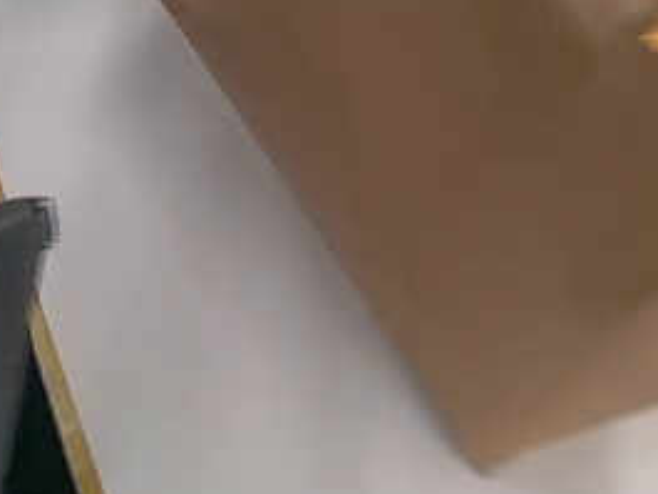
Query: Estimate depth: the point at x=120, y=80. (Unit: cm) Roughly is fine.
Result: The camera is 35 centimeters from the point at x=120, y=80.
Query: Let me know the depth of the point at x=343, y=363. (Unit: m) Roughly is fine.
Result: It's 0.29 meters away.
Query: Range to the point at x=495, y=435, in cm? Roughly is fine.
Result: Its depth is about 26 centimeters.
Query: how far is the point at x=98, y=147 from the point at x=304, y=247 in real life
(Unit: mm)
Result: approx 83 millimeters
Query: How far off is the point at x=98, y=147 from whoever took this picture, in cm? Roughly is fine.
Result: It's about 34 centimeters away.
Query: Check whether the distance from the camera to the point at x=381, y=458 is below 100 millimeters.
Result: No.
